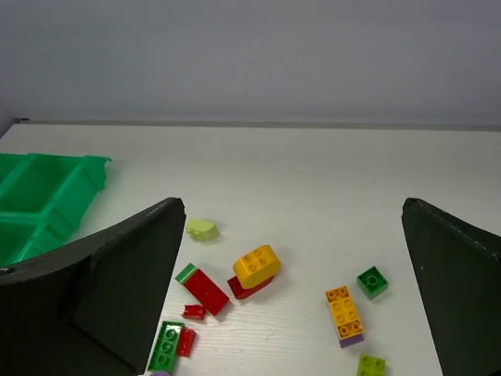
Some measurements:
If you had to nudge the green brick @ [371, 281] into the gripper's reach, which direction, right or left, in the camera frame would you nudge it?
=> left
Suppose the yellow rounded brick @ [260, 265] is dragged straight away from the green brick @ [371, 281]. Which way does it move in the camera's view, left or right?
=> left
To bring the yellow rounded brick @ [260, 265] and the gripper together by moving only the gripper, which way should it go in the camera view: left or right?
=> left
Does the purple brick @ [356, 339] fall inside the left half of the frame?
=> no
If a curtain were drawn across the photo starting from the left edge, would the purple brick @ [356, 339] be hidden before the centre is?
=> no
